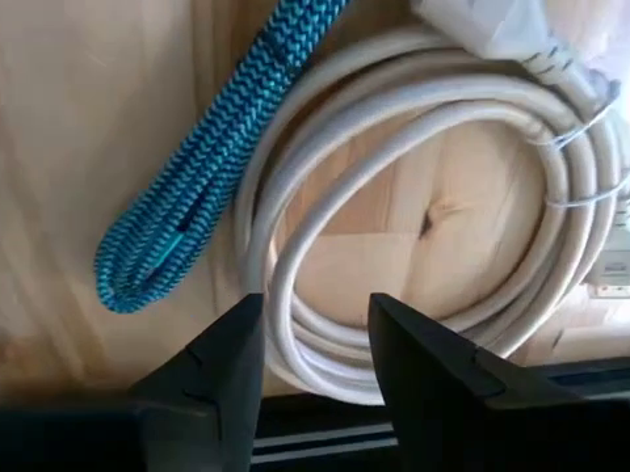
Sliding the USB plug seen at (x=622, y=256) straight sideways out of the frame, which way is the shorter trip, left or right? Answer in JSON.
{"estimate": "right"}
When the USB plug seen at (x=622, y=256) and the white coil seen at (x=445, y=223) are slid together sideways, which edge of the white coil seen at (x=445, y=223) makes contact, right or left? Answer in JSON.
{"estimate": "right"}
